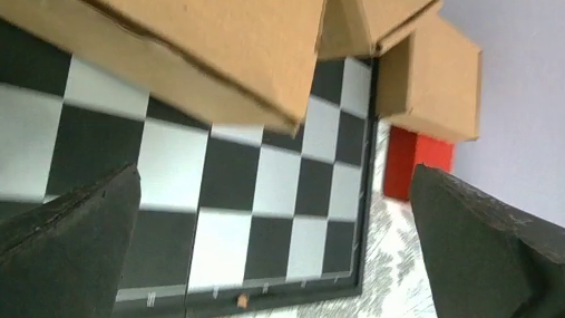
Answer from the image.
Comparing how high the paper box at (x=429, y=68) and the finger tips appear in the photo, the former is higher.
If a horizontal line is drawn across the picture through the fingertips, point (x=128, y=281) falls below it.
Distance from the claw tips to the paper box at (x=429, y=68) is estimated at 23 cm.
